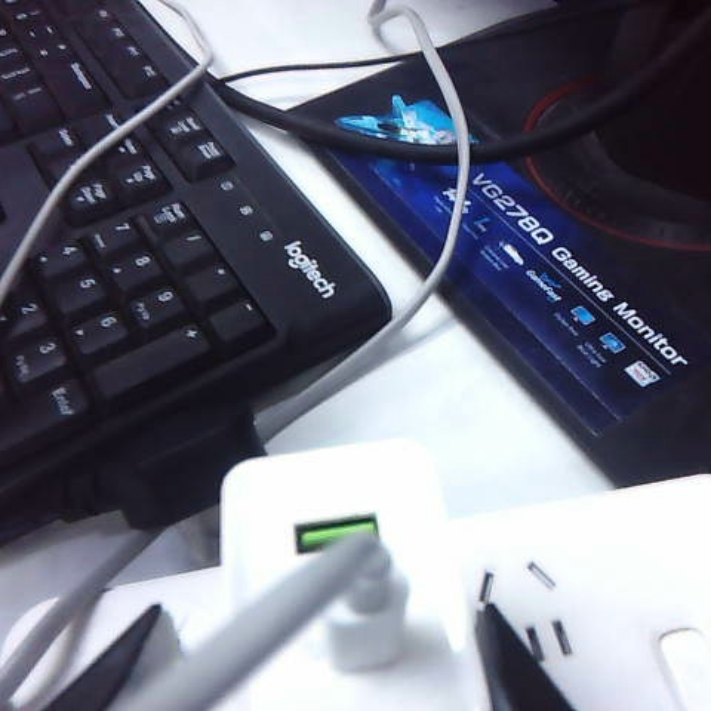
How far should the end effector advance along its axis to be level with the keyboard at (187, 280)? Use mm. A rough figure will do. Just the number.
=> 144
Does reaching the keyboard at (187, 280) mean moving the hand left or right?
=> left
